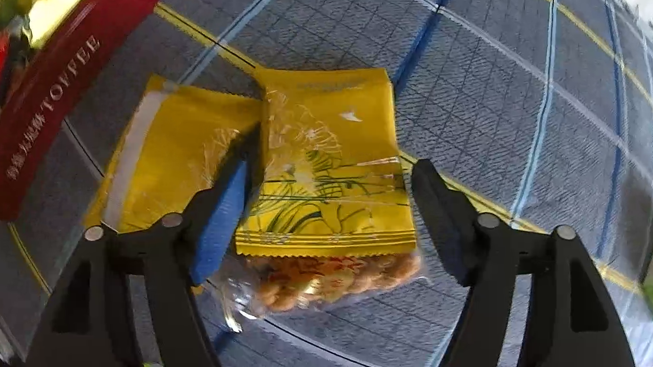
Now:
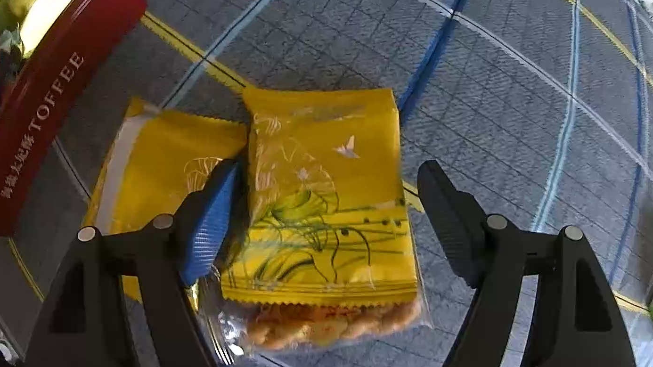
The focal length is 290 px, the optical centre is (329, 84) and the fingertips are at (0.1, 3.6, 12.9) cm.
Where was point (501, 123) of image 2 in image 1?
[483, 101]
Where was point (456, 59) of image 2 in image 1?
[441, 46]
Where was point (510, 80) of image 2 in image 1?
[491, 65]
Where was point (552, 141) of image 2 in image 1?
[532, 119]
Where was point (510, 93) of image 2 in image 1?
[491, 76]
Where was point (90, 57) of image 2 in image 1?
[105, 42]
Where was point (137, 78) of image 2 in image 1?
[152, 61]
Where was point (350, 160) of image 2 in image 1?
[352, 123]
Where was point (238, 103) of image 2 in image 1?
[249, 81]
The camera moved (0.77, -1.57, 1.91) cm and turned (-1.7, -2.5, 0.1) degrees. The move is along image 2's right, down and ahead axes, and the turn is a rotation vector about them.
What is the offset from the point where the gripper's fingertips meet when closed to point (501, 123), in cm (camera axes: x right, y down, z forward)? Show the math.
Same point in image 1: (483, 101)
Lens distortion: too large to triangulate
Depth by eye ~ 13.9 cm
Right of the camera ~ 9.6 cm
Down from the camera ~ 2.2 cm
Offset = (right, down, depth) - fingertips = (9.6, 2.2, 13.9) - (0.1, 3.6, 12.9) = (9.5, -1.4, 1.0) cm
Would closing now pinch that exact spot? no
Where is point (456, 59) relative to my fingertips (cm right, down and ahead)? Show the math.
Same point in image 1: (441, 46)
Lens distortion: small
With the camera's turn undone = (441, 46) rotated by (1.7, 2.5, -0.1) degrees = (456, 36)
Parallax in y = 36 - 59 = -23 px
Pixels from centre = 36 - 84 = -48 px
Depth = (focal length * move down - pixels from centre * move ahead) / parallax = (290 * (-1.57) - (-48) * 1.91) / (-23) = (-455.3 - (-91.68)) / (-23) = -363.62 / (-23) = 15.8 cm
Right of the camera ~ 7.5 cm
Down from the camera ~ -1.4 cm
Offset = (right, down, depth) - fingertips = (7.5, -1.4, 15.8) - (0.1, 3.6, 12.9) = (7.4, -5.0, 2.9) cm
Would closing now pinch that exact spot? no
